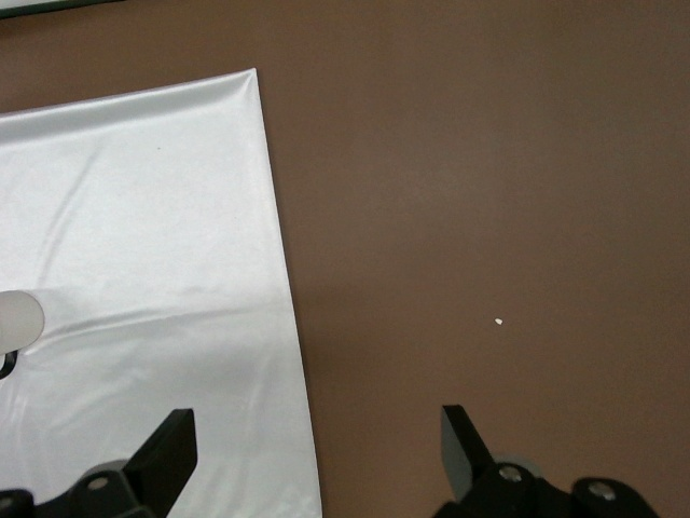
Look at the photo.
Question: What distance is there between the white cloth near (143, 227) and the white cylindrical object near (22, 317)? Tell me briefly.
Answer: ~21.0 cm

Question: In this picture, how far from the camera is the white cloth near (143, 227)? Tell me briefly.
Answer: The camera is 61.8 cm from the white cloth near (143, 227).

